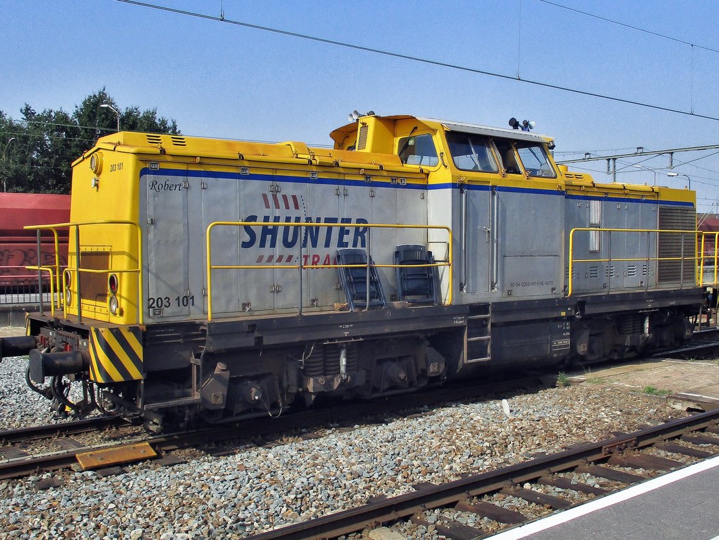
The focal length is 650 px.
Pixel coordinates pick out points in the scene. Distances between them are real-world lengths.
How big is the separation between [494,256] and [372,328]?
2.36 meters

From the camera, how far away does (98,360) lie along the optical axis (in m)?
6.12

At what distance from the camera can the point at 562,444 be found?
6.72 meters

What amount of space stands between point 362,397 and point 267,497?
9.66 ft

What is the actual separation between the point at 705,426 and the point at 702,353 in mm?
5813

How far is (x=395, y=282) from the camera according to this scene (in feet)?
27.5

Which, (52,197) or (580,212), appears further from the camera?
(52,197)

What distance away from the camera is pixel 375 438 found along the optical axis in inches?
267

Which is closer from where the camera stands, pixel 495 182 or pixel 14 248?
pixel 495 182

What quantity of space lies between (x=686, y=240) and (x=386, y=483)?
9.11 m

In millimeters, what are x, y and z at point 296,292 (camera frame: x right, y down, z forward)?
(-739, 262, 7691)

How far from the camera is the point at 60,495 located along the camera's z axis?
531cm

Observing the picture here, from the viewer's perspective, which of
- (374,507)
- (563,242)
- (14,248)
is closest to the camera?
(374,507)

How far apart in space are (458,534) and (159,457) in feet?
10.6

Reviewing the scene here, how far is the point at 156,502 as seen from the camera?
5.08 meters

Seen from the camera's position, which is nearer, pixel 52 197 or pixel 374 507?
pixel 374 507

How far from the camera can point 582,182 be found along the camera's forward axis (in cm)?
1033

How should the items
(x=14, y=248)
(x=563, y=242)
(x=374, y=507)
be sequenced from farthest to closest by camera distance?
(x=14, y=248)
(x=563, y=242)
(x=374, y=507)

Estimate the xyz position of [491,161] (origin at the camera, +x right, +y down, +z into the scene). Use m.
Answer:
(1.81, -1.48, 8.90)

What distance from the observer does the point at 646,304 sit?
10704mm

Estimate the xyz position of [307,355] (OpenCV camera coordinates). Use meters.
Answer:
(-0.58, 0.95, 7.23)

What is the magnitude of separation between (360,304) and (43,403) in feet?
14.3

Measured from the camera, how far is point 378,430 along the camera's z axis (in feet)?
23.3
